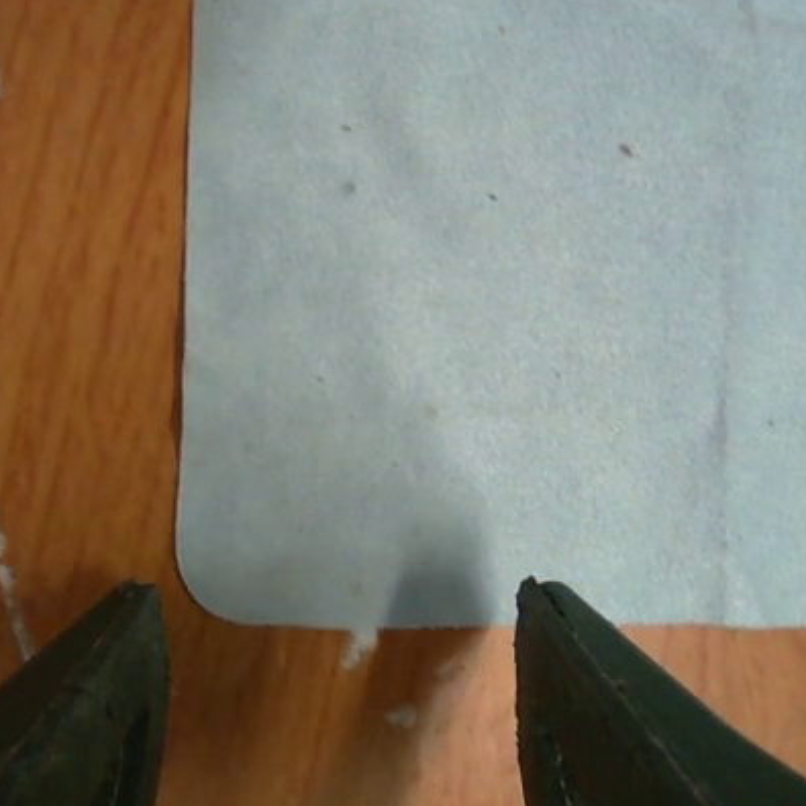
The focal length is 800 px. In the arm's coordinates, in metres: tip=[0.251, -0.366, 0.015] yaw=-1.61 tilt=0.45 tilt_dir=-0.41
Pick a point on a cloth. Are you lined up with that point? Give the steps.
Cloth: at (586, 276)
Going straight down, the gripper lands at: (331, 614)
Error right in the image ≈ 0.033 m
Error up in the image ≈ 0.043 m
Image right, in the arm's axes = (cos(yaw), sin(yaw)) = (cos(-1.61), sin(-1.61)) = (-0.039, -0.999)
Image up, in the arm's axes = (-sin(yaw), cos(yaw)) = (0.999, -0.039)
Move = error right × image right + error up × image up = 0.033 × (-0.039, -0.999) + 0.043 × (0.999, -0.039) = (0.042, -0.035) m
Target = tip + move = (0.251, -0.366) + (0.042, -0.035) = (0.293, -0.401) m
Distance to move = √(0.042² + (-0.035)²) = 0.055 m
Lined up (within 0.02 m)? 0.055 ≥ 0.02, so no
